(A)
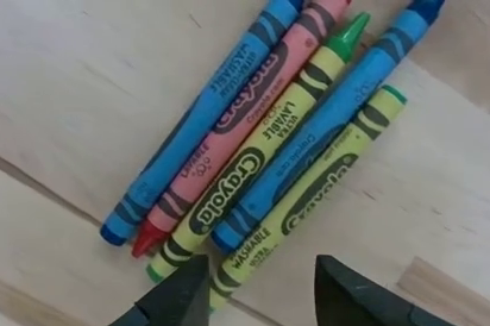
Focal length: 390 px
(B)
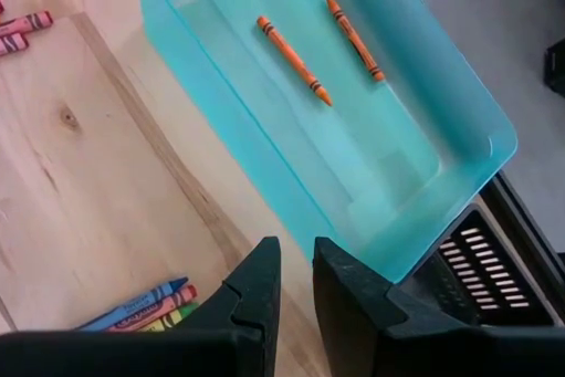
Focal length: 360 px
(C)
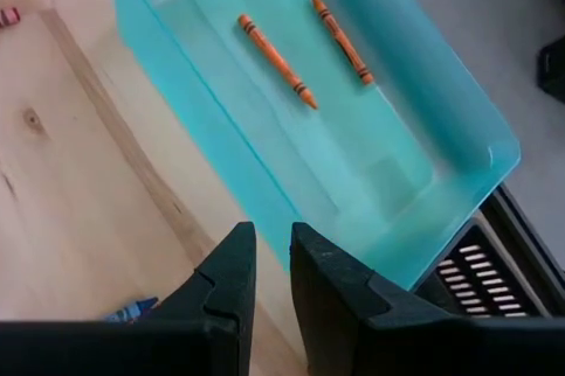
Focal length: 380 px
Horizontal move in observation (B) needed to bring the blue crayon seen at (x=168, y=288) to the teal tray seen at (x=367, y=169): right.
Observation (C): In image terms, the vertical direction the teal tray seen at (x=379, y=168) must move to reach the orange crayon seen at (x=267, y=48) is up.
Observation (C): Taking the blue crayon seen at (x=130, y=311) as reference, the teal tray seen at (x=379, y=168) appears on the right side in the photo.
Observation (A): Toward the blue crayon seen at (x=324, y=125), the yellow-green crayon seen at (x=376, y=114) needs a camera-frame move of 0.014 m left, 0.003 m down and 0.000 m forward.
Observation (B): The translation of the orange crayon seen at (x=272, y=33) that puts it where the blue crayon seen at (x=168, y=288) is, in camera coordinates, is 0.065 m left, 0.188 m down and 0.070 m back.
